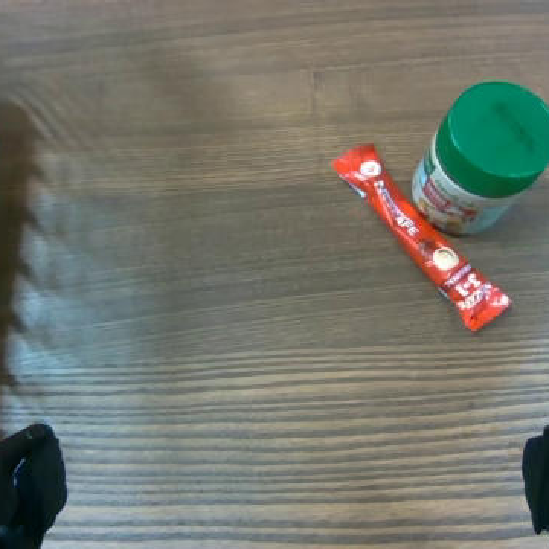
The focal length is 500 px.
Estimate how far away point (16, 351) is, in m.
0.317
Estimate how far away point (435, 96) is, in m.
0.391
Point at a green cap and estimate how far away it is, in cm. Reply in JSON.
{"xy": [499, 128], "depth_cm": 28.3}
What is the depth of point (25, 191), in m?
0.352
